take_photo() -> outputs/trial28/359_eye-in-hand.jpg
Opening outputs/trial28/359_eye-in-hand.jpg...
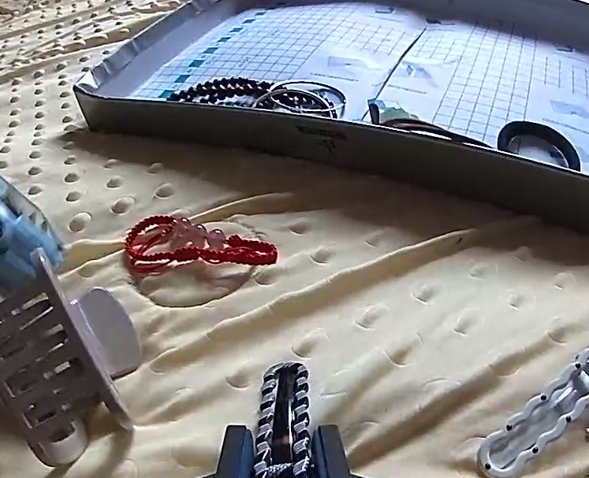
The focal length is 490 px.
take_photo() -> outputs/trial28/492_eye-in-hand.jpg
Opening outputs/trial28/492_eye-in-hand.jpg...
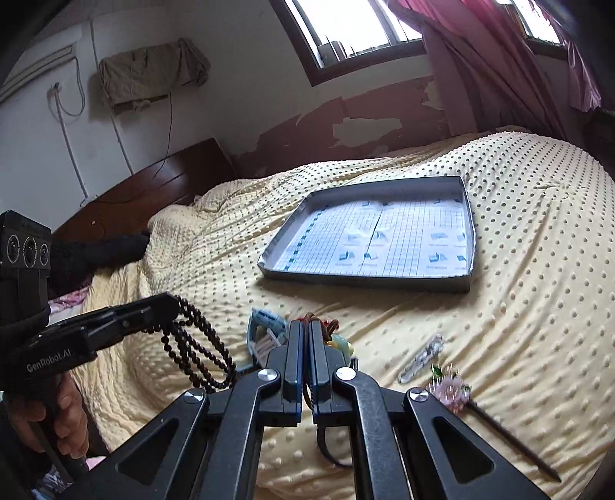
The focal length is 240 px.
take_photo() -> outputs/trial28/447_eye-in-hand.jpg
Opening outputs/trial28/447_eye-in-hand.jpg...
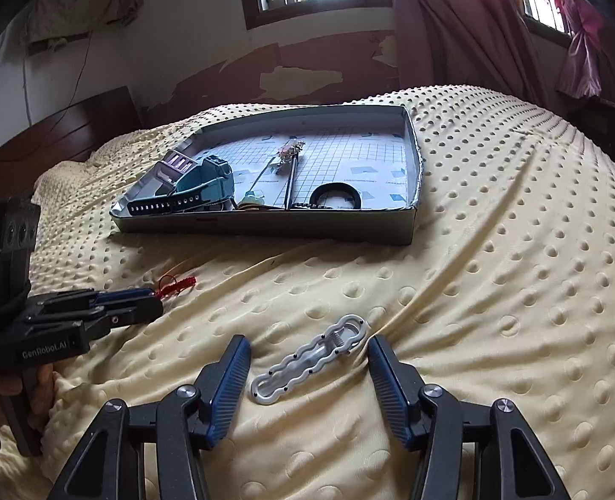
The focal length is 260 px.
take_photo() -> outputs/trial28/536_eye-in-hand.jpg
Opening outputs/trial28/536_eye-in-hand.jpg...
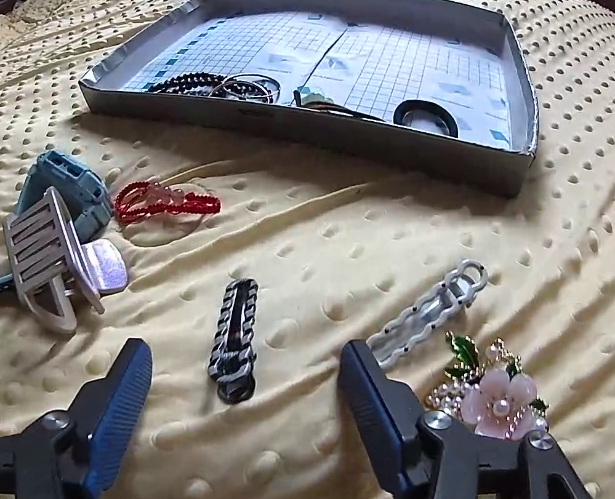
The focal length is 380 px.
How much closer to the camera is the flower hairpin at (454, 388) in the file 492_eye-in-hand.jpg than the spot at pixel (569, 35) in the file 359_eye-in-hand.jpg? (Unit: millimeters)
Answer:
170 mm
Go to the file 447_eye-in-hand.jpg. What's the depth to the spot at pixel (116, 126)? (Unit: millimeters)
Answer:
~1073 mm
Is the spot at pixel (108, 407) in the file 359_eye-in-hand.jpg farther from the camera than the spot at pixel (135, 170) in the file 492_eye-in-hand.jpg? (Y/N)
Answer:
N
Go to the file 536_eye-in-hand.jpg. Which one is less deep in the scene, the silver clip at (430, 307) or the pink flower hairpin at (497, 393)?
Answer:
The pink flower hairpin
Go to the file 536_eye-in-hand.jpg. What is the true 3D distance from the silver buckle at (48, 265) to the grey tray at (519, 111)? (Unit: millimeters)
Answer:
~293 mm
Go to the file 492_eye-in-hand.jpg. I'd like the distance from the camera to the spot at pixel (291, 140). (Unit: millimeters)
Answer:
~1282 mm
